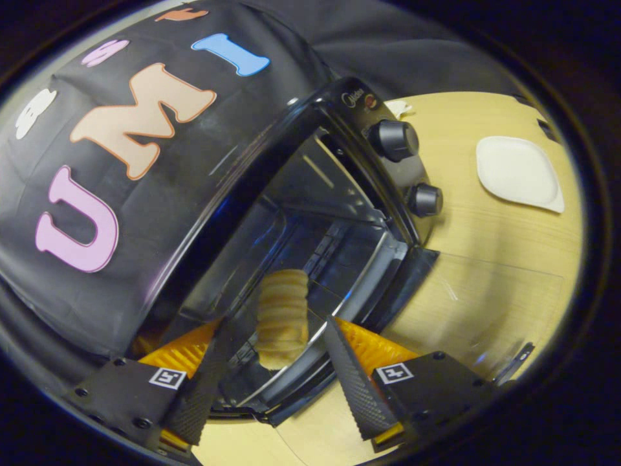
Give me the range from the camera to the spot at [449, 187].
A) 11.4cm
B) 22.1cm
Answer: B) 22.1cm
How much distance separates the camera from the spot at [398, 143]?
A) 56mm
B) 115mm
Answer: B) 115mm
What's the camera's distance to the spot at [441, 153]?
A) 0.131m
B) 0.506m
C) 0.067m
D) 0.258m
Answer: D) 0.258m
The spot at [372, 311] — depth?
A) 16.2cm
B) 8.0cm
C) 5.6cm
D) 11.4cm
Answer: A) 16.2cm
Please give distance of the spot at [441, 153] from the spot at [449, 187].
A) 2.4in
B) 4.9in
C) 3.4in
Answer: C) 3.4in
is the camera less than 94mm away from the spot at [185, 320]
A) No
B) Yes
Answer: A) No
